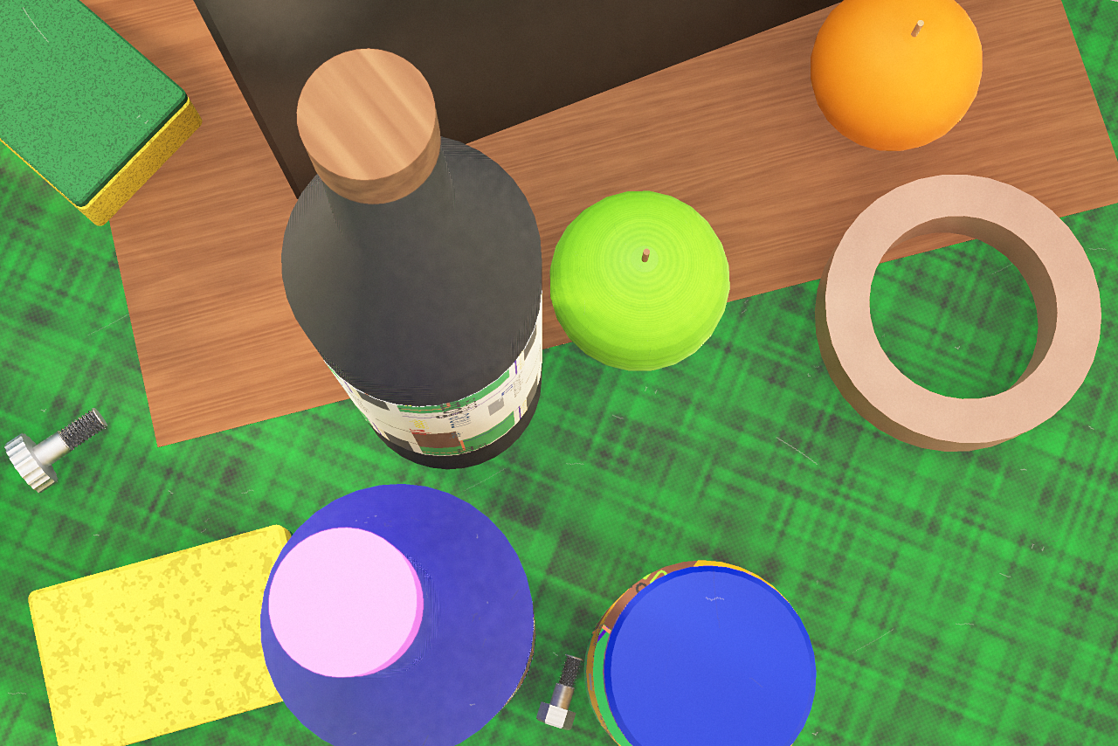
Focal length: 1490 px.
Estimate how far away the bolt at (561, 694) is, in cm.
57.9
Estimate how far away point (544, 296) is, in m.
0.626
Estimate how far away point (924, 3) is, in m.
0.587
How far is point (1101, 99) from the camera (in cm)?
64.6
